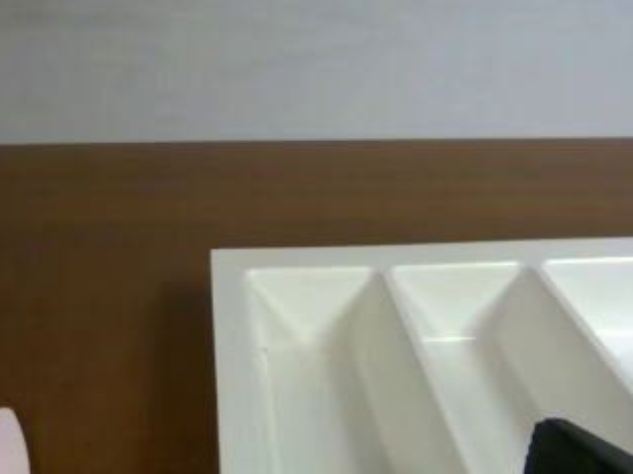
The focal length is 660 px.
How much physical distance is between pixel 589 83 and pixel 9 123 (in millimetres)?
537

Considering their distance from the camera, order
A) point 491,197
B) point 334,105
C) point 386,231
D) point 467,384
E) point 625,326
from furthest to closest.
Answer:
point 334,105 > point 491,197 > point 386,231 > point 625,326 > point 467,384

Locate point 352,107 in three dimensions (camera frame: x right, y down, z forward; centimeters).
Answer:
(3.1, -12.0, 61.2)

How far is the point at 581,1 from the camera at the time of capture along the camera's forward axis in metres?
0.595

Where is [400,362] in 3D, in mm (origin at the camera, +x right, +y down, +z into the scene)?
(39, 60, 323)

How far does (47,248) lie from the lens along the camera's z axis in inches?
17.36

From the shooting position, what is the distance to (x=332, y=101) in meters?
0.607

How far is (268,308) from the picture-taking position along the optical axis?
0.364m

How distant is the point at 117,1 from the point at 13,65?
0.112 metres

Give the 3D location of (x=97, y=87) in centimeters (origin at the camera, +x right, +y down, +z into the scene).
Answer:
(-19.8, -13.6, 56.7)

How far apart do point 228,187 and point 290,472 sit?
10.99 inches

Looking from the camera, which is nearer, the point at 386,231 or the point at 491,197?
the point at 386,231

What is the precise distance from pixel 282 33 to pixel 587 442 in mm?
525

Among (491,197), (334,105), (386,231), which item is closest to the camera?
(386,231)

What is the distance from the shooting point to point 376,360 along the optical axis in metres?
0.351

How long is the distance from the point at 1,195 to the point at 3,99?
113 mm

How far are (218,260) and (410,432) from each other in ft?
0.440

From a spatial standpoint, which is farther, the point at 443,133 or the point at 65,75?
the point at 443,133

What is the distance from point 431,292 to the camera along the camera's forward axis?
0.376m

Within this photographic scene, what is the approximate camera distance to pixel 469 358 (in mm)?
382

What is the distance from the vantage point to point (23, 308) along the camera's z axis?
0.383 meters

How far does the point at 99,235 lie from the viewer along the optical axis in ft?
1.512

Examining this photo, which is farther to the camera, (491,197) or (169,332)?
(491,197)
